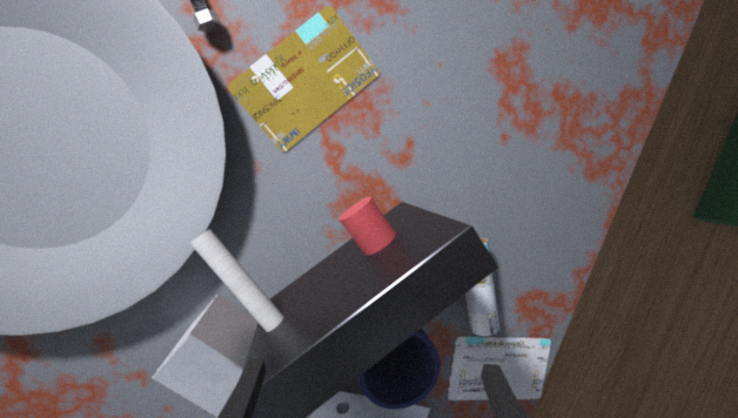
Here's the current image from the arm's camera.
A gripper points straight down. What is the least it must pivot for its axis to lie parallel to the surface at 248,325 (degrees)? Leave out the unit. 0
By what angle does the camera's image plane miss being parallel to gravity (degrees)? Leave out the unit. 77
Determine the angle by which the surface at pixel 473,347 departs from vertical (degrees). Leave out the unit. 90
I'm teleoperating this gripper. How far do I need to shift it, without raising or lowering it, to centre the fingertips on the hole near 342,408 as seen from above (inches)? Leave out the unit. 4
